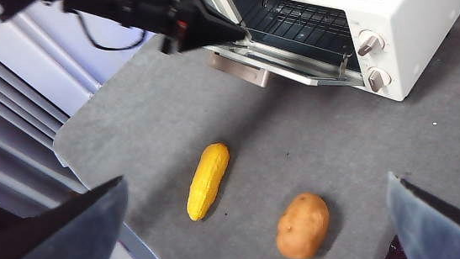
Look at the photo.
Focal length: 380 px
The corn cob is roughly 0.047m across.
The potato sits 0.493m from the camera.
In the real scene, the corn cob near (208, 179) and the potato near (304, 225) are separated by 0.189m, point to point.
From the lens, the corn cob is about 0.610m away.
